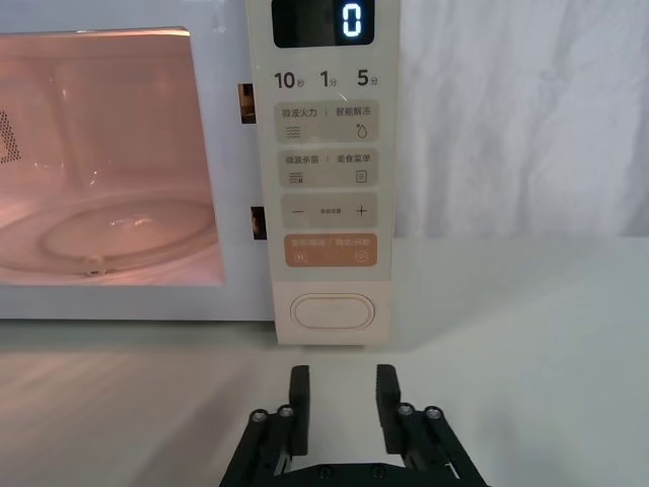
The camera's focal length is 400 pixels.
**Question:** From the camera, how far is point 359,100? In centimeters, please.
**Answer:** 21.6

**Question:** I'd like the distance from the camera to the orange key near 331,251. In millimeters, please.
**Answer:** 252

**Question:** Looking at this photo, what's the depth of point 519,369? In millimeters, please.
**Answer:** 277

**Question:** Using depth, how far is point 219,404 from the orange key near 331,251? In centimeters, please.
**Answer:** 12.1

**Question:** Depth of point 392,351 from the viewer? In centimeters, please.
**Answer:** 29.7

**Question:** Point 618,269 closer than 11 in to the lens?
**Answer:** No

